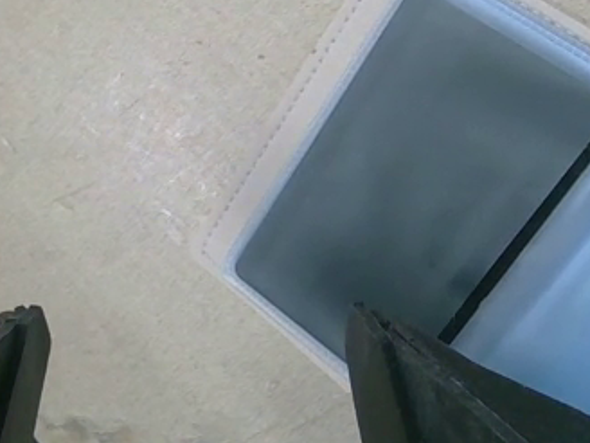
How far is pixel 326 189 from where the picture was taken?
197 millimetres

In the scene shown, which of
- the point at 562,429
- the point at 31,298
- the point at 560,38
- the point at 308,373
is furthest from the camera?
the point at 31,298

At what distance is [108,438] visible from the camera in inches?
9.48

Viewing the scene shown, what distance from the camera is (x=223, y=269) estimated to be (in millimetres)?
214

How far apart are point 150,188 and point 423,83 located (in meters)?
0.088

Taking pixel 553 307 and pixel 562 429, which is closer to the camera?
pixel 562 429

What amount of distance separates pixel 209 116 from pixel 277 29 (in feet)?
0.102

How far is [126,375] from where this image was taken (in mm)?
237

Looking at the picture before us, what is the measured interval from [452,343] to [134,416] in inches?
3.97

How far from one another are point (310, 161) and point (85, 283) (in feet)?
0.289

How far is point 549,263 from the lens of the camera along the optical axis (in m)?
0.184

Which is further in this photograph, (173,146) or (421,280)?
(173,146)

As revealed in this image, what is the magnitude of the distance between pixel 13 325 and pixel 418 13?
0.373 ft

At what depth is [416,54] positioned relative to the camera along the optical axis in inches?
7.20

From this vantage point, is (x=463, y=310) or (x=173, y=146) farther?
(x=173, y=146)

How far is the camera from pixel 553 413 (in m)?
0.095

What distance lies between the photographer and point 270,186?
20.6 centimetres

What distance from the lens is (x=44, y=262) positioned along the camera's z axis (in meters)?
0.246

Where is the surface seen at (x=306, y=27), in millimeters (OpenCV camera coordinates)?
(3, -51, 206)

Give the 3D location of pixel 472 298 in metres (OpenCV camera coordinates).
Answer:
(0.040, 0.017, 0.188)

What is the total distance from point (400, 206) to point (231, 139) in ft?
0.176

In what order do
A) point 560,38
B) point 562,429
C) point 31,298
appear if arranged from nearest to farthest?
point 562,429 → point 560,38 → point 31,298

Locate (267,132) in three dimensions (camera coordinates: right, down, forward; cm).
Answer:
(-0.8, -2.4, 21.2)
